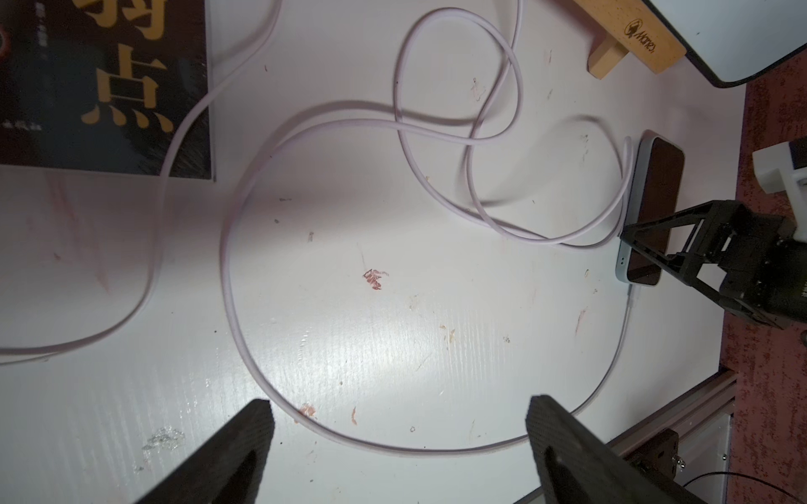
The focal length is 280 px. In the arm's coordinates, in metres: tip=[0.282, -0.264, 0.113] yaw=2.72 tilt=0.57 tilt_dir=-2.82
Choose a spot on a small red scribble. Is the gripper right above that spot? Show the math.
Small red scribble: at (374, 274)
Going straight down, the gripper lands at: (335, 318)
Offset right in the image ≈ 0.027 m
Offset up in the image ≈ 0.026 m
Image right, in the arm's axes = (cos(yaw), sin(yaw)) = (cos(2.72), sin(2.72)) = (-0.912, 0.409)
Image up, in the arm's axes = (-sin(yaw), cos(yaw)) = (-0.409, -0.912)
Move = offset right × image right + offset up × image up = 0.027 × (-0.912, 0.409) + 0.026 × (-0.409, -0.912) = (-0.035, -0.013) m
New position = tip + move = (0.282, -0.264) + (-0.035, -0.013) = (0.247, -0.277) m
Length of the move = √((-0.035)² + (-0.013)²) = 0.037 m
Lined up (within 0.02 m)? 0.037 ≥ 0.02, so no
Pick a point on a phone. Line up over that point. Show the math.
Phone: at (660, 158)
Going straight down, the gripper lands at: (335, 318)
Offset right in the image ≈ 0.347 m
Offset up in the image ≈ 0.121 m
Image right, in the arm's axes = (cos(yaw), sin(yaw)) = (cos(2.72), sin(2.72)) = (-0.912, 0.409)
Image up, in the arm's axes = (-sin(yaw), cos(yaw)) = (-0.409, -0.912)
Move = offset right × image right + offset up × image up = 0.347 × (-0.912, 0.409) + 0.121 × (-0.409, -0.912) = (-0.366, 0.032) m
New position = tip + move = (0.282, -0.264) + (-0.366, 0.032) = (-0.084, -0.232) m
Length of the move = √((-0.366)² + 0.032²) = 0.367 m
Lined up before moving (within 0.02 m)? 0.367 ≥ 0.02, so no
